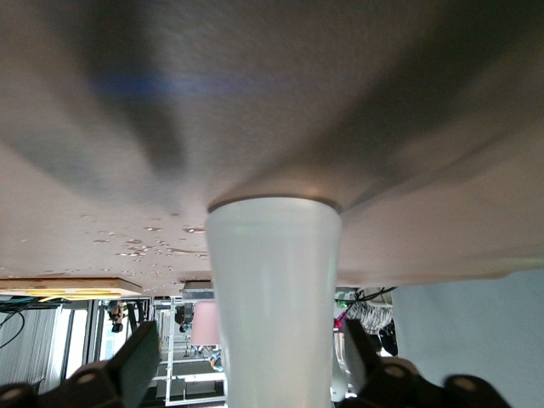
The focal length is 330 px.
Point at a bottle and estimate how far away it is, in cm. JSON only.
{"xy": [272, 289], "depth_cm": 14.3}
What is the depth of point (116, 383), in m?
0.11
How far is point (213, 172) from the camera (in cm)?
11.7
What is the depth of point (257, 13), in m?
0.05
